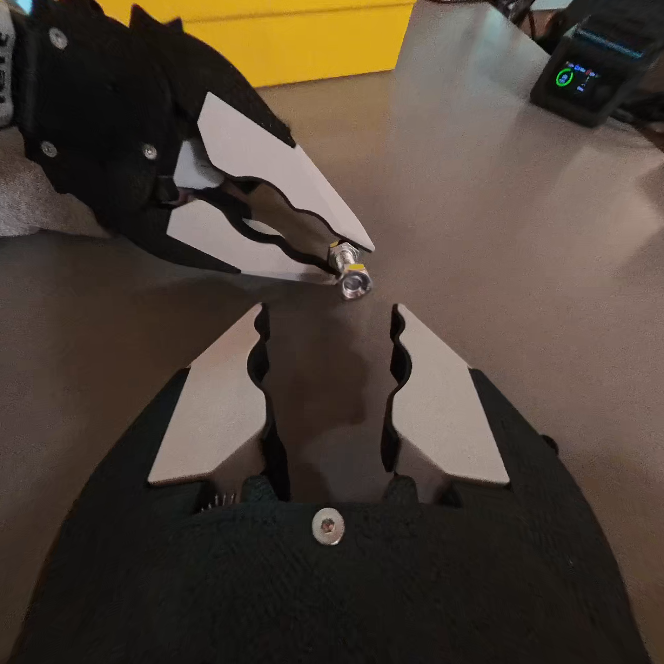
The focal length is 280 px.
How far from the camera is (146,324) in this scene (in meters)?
0.167

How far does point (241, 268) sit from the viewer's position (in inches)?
6.05

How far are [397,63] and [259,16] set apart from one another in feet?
0.525

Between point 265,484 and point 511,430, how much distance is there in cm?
6.1

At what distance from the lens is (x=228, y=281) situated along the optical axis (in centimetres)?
18.2

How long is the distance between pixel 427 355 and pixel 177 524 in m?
0.082

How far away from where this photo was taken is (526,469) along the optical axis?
6.3cm

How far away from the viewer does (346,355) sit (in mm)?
167

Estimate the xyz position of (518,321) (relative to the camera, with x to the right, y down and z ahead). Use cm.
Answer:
(12.0, -0.7, 18.3)

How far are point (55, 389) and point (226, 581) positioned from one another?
0.548 feet

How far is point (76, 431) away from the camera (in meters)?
0.141

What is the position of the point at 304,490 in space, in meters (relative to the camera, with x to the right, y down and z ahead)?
(-0.014, 0.076, 0.137)

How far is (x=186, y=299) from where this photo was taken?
0.175 metres

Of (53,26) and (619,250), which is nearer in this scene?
(53,26)

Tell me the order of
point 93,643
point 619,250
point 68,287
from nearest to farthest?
1. point 93,643
2. point 68,287
3. point 619,250

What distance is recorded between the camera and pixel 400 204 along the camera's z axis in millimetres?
220

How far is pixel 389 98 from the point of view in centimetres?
28.0

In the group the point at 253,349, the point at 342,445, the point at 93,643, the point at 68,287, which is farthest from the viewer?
the point at 68,287

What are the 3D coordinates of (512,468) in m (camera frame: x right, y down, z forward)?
(0.040, 0.030, 0.064)

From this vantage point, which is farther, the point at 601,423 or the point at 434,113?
the point at 434,113

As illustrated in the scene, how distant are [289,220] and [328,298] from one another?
0.234ft

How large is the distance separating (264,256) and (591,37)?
34.7cm

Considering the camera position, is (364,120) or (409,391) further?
(364,120)
